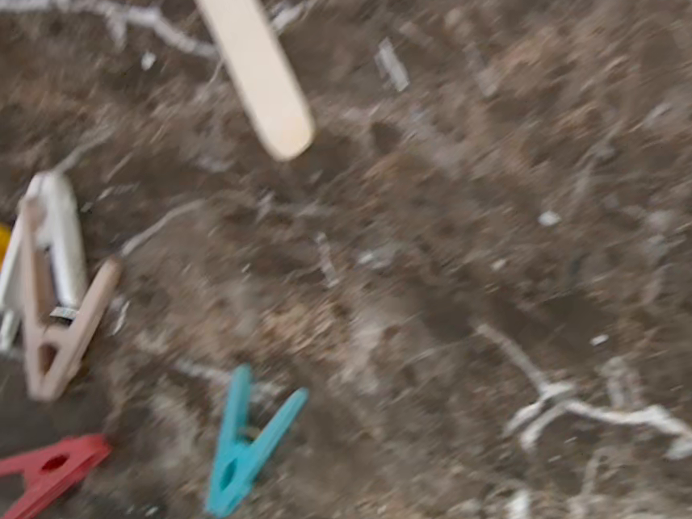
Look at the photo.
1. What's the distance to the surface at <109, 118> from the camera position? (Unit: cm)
approx. 29.7 cm
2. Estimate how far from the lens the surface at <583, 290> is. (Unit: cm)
approx. 22.8 cm
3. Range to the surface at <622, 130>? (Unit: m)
approx. 0.244 m
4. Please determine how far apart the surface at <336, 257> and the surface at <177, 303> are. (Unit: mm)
approx. 74 mm
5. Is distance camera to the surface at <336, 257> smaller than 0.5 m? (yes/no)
yes
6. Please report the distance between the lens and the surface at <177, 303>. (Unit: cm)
approx. 26.5 cm
